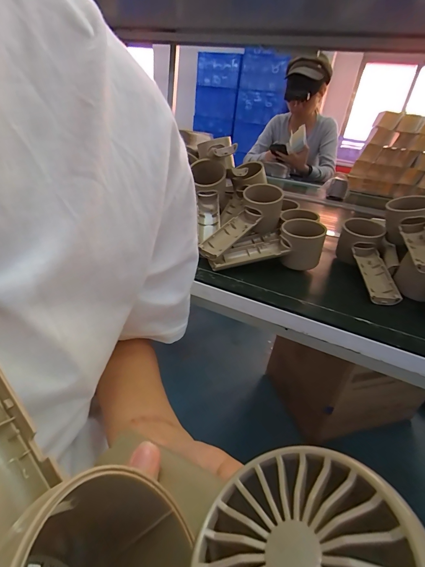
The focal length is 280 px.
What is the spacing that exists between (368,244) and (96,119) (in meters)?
0.380

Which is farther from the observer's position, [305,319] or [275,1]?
[275,1]

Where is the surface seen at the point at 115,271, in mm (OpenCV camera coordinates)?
(-60, -7, 173)

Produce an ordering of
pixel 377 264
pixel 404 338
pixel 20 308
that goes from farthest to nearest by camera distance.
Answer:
1. pixel 377 264
2. pixel 404 338
3. pixel 20 308

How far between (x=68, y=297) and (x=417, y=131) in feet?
4.061

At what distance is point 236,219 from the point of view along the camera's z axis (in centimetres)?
40.6

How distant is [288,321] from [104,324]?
0.192m

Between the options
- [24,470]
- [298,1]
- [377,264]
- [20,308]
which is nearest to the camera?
[24,470]

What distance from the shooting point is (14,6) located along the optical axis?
0.115 meters

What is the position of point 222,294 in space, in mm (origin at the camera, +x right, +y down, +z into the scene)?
(11, 12, 321)

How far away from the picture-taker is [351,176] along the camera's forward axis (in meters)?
1.152

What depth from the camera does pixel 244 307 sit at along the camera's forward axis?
0.321m

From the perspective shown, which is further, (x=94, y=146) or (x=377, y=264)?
(x=377, y=264)

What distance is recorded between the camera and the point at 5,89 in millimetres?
113

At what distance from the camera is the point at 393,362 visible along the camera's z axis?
274 millimetres

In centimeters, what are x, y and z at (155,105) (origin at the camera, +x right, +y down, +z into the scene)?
(-3.4, -10.8, 17.0)

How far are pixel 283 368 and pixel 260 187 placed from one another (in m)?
0.796

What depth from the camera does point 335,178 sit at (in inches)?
37.28

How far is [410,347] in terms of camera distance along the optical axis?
0.267 meters

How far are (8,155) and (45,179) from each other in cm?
1.6

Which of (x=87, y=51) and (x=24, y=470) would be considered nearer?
(x=24, y=470)

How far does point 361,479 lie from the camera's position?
0.069 metres

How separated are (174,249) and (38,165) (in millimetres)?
113
